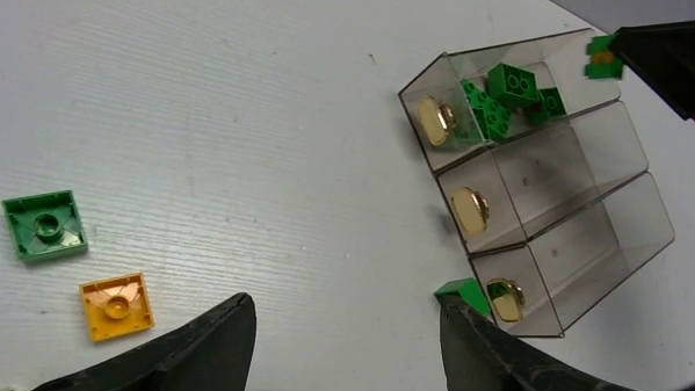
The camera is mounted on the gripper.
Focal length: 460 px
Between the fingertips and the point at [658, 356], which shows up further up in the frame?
In the frame, the fingertips appear further up.
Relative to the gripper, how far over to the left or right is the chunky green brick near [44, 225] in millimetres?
Probably 168 millimeters to the left.
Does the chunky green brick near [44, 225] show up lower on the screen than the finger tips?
No.
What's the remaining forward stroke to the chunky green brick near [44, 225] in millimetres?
About 84 millimeters along the axis.
